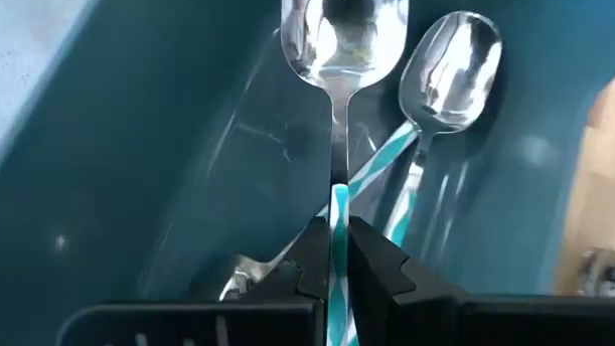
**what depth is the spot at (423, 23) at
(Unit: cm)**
14.5

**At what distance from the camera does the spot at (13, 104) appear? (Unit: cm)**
13.4

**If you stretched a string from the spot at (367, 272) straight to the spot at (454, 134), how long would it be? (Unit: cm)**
9.9

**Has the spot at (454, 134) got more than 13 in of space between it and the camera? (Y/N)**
N

